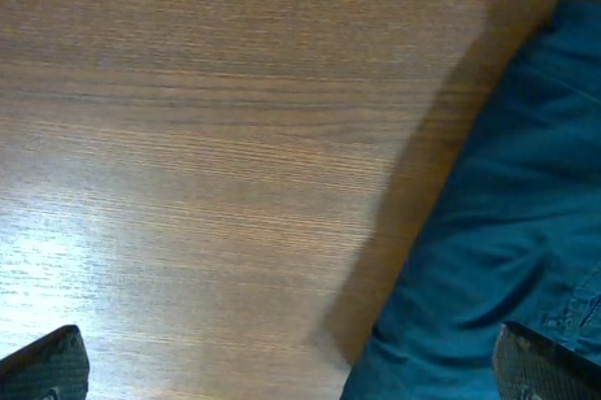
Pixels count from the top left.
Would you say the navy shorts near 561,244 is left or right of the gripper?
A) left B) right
B

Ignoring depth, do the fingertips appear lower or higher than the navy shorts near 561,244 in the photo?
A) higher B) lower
B

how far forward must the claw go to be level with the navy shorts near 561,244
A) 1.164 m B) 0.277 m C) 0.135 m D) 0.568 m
C

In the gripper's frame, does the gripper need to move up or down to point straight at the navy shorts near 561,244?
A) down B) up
A

